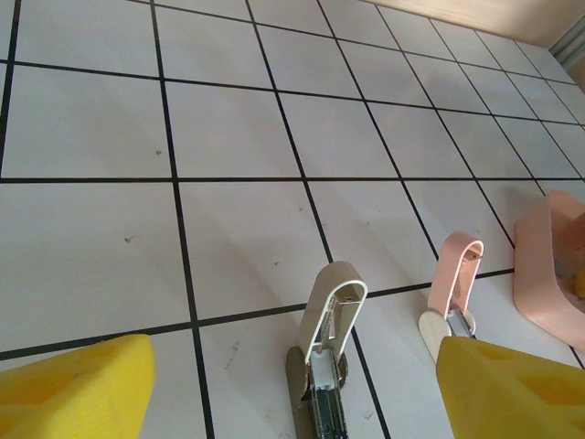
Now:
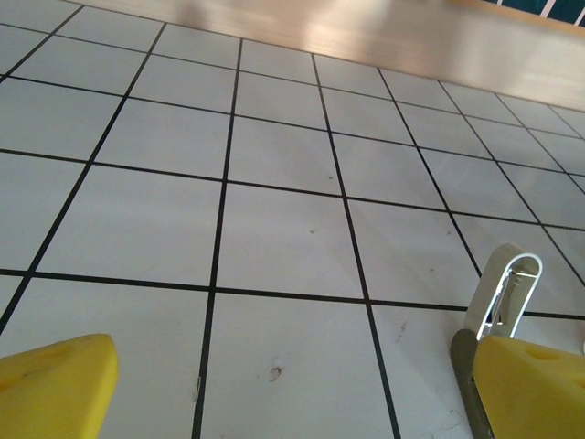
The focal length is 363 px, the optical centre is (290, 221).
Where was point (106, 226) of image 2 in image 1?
out of view
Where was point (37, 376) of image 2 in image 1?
on the gripper
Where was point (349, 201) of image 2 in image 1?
[181, 185]
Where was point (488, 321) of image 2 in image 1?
[317, 340]
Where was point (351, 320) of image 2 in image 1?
[172, 355]
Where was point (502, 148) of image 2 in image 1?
[373, 82]
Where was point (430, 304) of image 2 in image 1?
[269, 309]
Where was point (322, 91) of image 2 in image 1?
[156, 12]
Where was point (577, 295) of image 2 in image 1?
[424, 260]
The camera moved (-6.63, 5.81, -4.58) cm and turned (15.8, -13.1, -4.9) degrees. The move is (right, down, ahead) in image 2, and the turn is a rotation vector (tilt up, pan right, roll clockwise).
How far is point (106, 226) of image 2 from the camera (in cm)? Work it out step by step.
In image 1: out of view, so can't triangulate
Estimated depth ~ 23.1 cm
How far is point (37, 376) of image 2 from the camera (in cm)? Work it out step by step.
In image 1: it moves with the camera, so can't triangulate
Estimated depth ~ 6.9 cm
